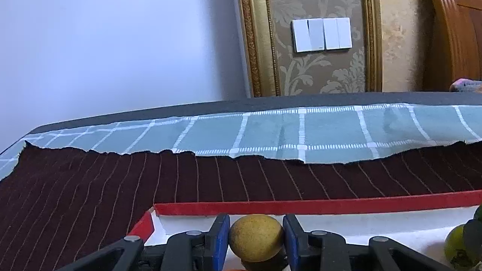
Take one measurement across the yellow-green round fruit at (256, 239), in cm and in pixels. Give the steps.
Physical size ~ 2.5 cm
Endpoints: (256, 214), (256, 262)
Size in pixels = 262 - 214 = 48 px
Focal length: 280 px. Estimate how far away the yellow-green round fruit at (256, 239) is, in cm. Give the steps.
Distance = focal length * physical size / size in pixels = 280 * 2.5 / 48 = 14.6 cm
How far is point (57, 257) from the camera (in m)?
0.21
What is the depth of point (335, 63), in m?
0.77
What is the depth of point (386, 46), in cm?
81.8
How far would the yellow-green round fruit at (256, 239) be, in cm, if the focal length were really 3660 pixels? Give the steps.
Distance = focal length * physical size / size in pixels = 3660 * 2.5 / 48 = 190.6 cm
